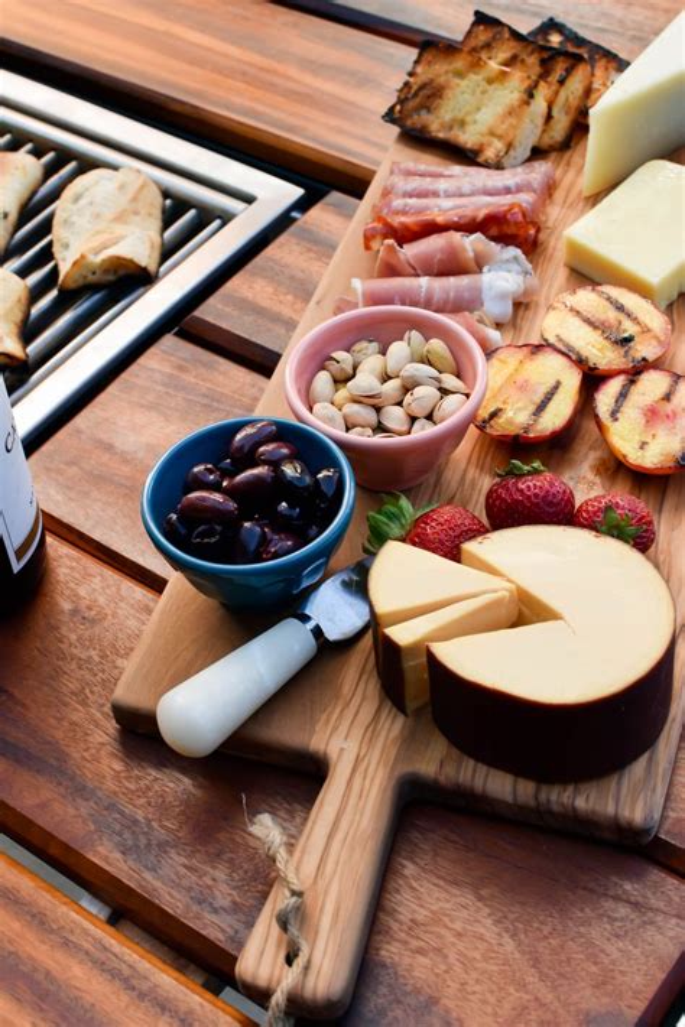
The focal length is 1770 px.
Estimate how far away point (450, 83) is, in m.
1.03
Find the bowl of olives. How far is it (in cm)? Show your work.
Position in the image: (250, 509)
Edge pixels: (145, 525), (354, 493)
Size in pixels = sqrt((354 - 145)^2 + (525 - 493)^2) = 211 px
Real size: about 8.8 cm
Depth = focal length * real size / size in pixels = 1770 * 8.8 / 211 = 73.8 cm
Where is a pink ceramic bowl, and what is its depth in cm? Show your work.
Position in the image: (405, 448)
Edge pixels: (331, 318), (442, 460)
Size in pixels = sqrt((442 - 331)^2 + (460 - 318)^2) = 180 px
Real size: about 8.4 cm
Depth = focal length * real size / size in pixels = 1770 * 8.4 / 180 = 82.6 cm
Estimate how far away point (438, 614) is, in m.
0.71
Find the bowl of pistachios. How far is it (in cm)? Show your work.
Position in the image: (388, 389)
Edge pixels: (285, 369), (477, 408)
Size in pixels = sqrt((477 - 285)^2 + (408 - 369)^2) = 196 px
Real size: about 9.1 cm
Depth = focal length * real size / size in pixels = 1770 * 9.1 / 196 = 82.2 cm
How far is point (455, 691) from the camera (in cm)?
69.5
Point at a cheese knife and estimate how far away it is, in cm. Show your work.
Position in the image: (263, 666)
Edge pixels: (165, 741), (370, 565)
Size in pixels = sqrt((370 - 165)^2 + (741 - 565)^2) = 270 px
Real size: about 11.1 cm
Depth = focal length * real size / size in pixels = 1770 * 11.1 / 270 = 72.8 cm
